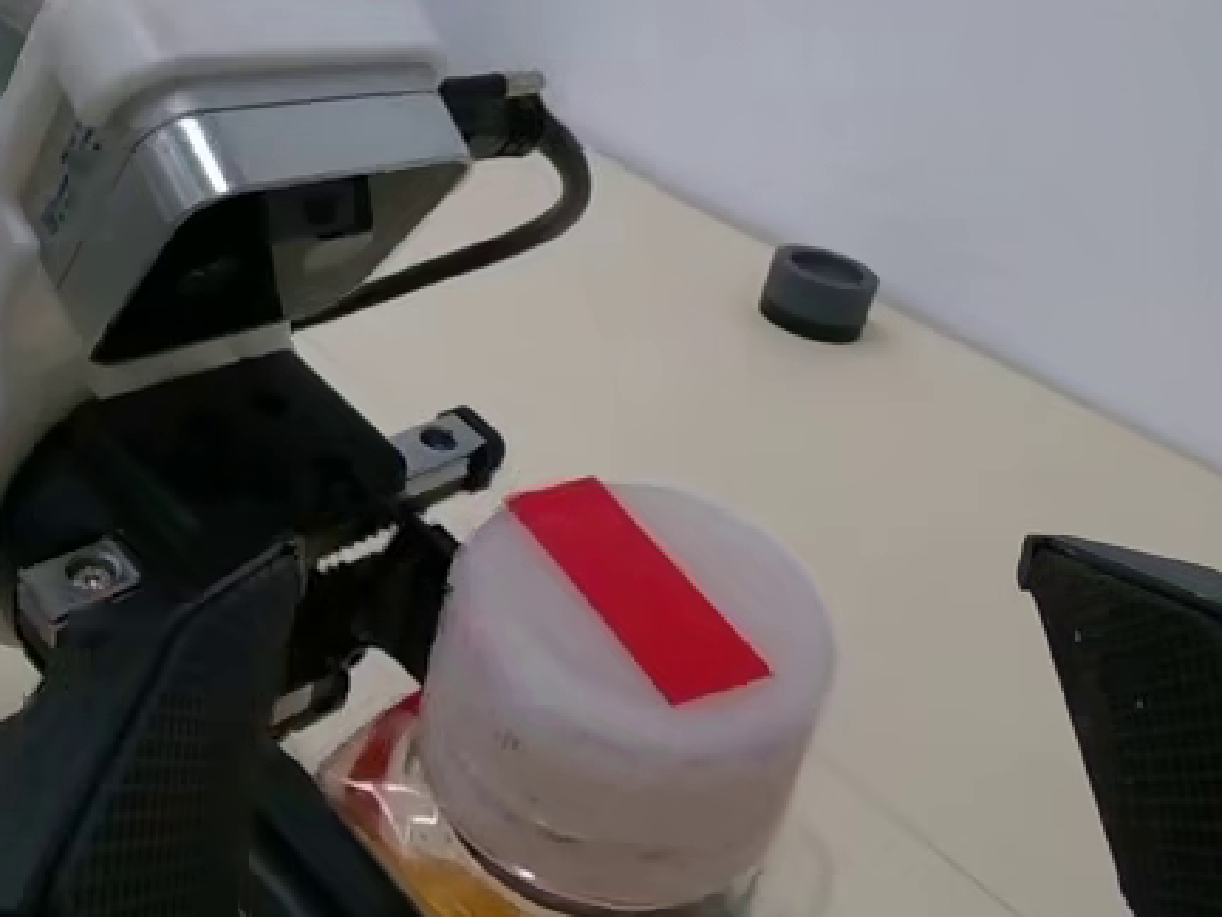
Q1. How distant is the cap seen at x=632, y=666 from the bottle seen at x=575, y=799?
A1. 1.3 centimeters

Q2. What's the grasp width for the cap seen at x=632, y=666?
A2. 3.7 centimeters

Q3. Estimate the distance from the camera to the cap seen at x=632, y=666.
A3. 10.4 centimeters

